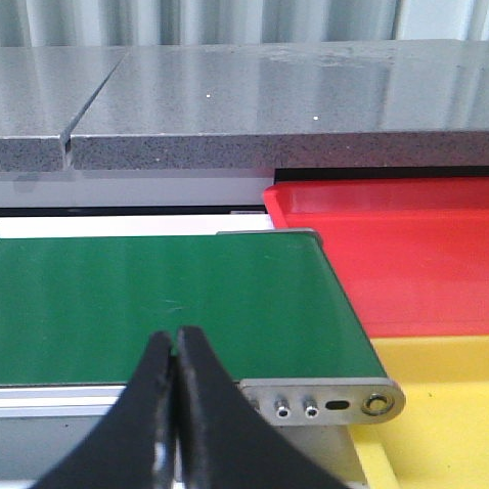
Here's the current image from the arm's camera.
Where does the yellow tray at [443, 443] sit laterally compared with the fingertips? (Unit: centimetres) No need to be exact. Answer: right 16cm
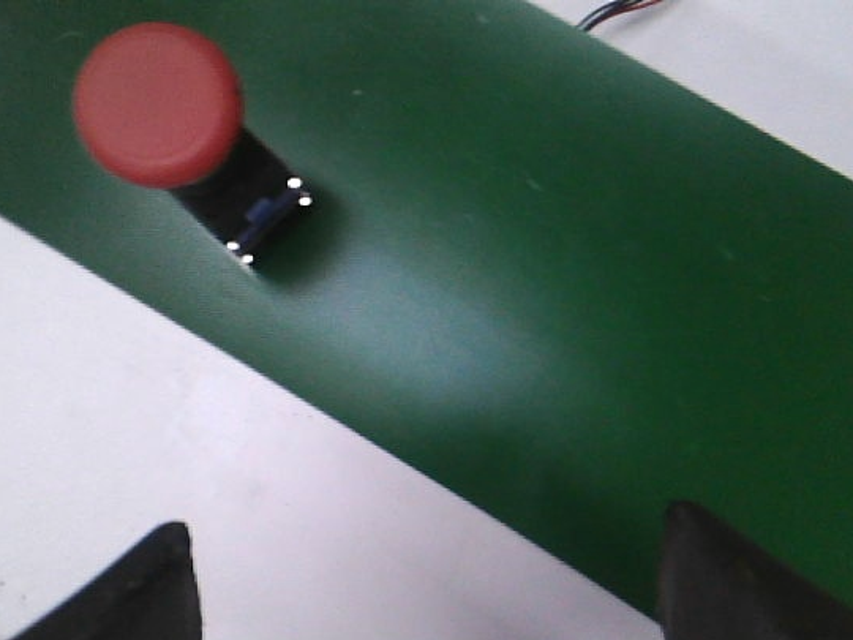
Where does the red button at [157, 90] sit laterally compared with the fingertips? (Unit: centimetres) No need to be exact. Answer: left 5cm
